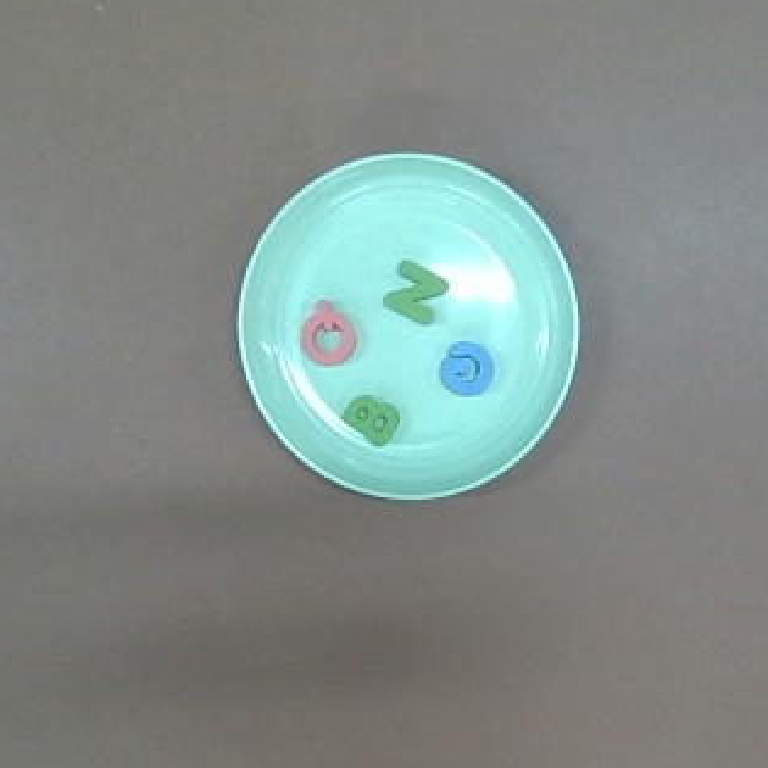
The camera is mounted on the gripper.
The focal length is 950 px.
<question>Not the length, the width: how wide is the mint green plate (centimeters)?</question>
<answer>19.9 cm</answer>
